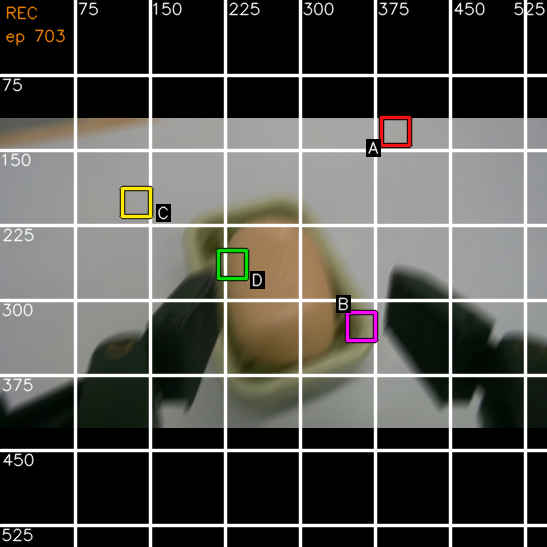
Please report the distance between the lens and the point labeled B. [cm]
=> 14.6 cm from the camera.
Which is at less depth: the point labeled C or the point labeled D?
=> the point labeled D
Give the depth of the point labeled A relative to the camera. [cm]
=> Close to 30.1 cm.
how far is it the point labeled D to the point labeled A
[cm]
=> Best guess: 26.0 cm.
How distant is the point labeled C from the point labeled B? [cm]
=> That's roughly 20.5 cm.
